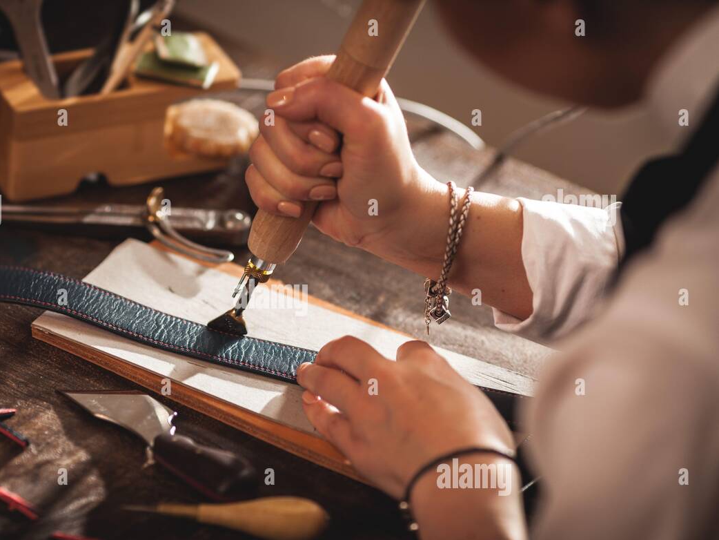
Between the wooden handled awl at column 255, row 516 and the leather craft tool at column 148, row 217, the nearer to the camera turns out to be the wooden handled awl.
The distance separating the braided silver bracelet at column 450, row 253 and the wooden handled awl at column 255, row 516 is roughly 9.5 inches.
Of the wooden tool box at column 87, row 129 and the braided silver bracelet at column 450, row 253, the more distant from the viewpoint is the wooden tool box.
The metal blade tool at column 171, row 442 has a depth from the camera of 30.2 inches.
